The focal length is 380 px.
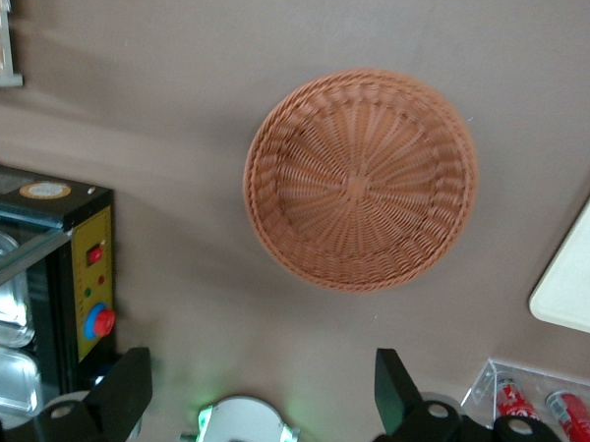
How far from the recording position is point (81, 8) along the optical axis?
0.490 meters

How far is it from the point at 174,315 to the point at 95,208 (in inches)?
9.01

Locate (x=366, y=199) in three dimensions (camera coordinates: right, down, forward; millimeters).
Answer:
(99, -29, 531)

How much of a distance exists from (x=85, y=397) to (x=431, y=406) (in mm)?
100

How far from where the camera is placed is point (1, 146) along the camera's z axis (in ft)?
1.873

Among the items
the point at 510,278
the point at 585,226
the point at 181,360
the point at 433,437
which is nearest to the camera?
the point at 433,437

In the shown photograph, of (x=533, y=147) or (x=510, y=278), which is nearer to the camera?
(x=533, y=147)

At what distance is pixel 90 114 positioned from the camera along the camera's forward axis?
0.539 meters

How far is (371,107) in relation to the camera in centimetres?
48.7

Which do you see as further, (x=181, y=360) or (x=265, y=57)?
(x=181, y=360)

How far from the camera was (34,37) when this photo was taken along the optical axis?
1.670ft

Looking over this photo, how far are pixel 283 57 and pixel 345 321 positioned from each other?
1.344 ft

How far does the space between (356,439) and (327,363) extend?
0.633 ft

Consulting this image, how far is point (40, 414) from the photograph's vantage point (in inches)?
3.99

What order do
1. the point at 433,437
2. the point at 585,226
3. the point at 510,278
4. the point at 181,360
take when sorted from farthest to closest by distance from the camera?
the point at 181,360, the point at 510,278, the point at 585,226, the point at 433,437

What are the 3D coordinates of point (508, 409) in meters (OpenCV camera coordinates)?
(0.324, 0.285, 0.565)

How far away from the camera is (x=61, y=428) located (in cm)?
9.6

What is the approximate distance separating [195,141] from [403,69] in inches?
11.52

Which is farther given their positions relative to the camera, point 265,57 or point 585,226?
point 585,226

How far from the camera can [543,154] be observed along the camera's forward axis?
19.60 inches

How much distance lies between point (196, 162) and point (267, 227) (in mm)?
141

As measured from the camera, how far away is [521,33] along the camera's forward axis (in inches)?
17.77

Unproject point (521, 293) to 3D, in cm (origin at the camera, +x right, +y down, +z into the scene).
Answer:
(34.5, 11.0, 57.4)
